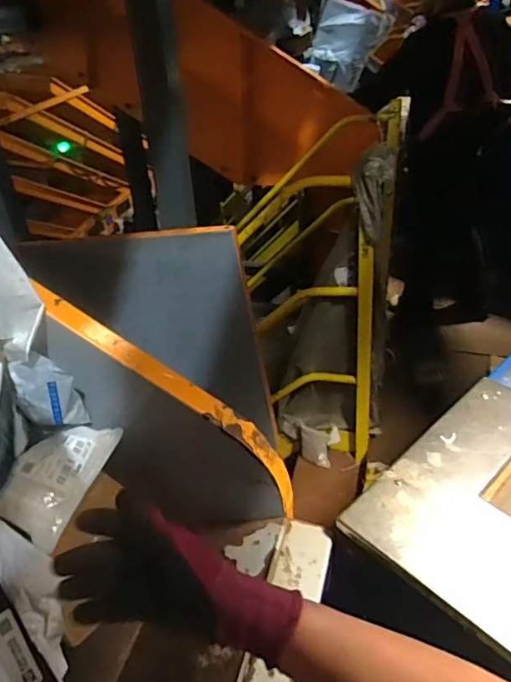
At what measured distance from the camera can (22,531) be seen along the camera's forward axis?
622mm

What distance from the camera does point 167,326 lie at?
1.563 m

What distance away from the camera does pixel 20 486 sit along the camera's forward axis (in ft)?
2.114

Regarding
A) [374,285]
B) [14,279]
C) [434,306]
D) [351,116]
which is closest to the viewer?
[14,279]

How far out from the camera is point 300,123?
83.71 inches

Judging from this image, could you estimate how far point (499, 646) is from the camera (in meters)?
0.565

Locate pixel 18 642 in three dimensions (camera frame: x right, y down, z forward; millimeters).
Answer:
(-236, 299, 504)

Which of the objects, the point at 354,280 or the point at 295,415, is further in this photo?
the point at 295,415

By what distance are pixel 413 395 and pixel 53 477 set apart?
1594mm

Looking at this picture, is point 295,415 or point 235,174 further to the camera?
point 235,174

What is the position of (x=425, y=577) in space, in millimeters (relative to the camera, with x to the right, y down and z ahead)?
(197, 276, 627)

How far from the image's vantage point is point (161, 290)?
1.507m

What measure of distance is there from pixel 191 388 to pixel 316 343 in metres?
1.023

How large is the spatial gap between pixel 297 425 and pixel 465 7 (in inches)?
61.02

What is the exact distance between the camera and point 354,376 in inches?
64.64

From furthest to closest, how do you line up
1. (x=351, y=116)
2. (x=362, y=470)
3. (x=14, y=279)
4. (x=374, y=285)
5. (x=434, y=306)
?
(x=434, y=306) > (x=351, y=116) > (x=362, y=470) > (x=374, y=285) > (x=14, y=279)

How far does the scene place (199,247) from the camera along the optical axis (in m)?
1.410

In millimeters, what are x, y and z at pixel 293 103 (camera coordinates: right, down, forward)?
(150, -955, 2084)

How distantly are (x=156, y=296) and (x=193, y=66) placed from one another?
1.072 metres

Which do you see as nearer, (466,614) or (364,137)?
(466,614)

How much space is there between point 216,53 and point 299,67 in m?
0.317

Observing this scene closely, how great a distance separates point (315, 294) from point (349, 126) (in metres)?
0.773

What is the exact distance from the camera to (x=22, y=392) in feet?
2.066
